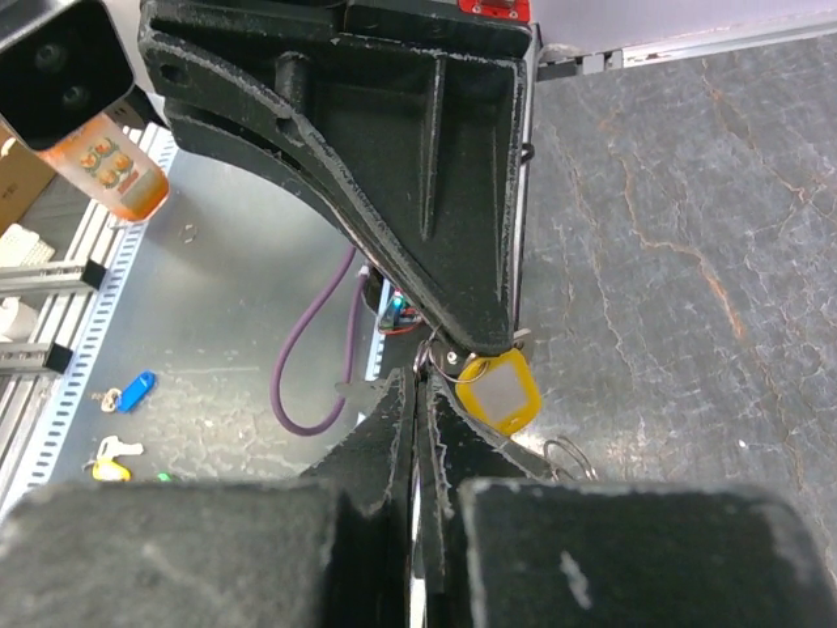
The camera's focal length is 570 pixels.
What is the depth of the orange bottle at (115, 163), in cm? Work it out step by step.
Physical span ≈ 7.6 cm
Edge pixels: (86, 193), (135, 144)
Apparent span = sqrt((135 - 86)^2 + (193 - 144)^2) = 69 px
Depth = focal length * physical span / apparent span = 570 * 7.6 / 69 = 62.8 cm
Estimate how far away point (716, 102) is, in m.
0.503
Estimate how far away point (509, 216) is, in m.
0.156
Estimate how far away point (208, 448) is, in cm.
51.9
